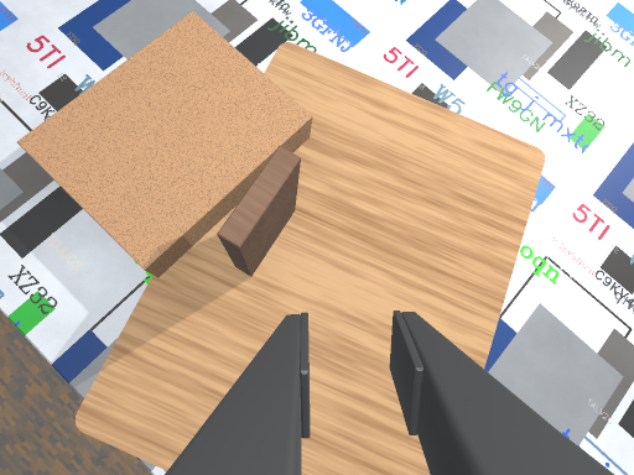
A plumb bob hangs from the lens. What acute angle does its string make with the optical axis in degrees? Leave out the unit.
16
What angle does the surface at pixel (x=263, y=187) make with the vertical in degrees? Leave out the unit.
90
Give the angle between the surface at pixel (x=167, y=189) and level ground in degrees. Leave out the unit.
0
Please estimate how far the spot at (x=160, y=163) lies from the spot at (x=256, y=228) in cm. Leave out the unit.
13
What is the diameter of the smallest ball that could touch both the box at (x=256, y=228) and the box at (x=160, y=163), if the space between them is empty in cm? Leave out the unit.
3
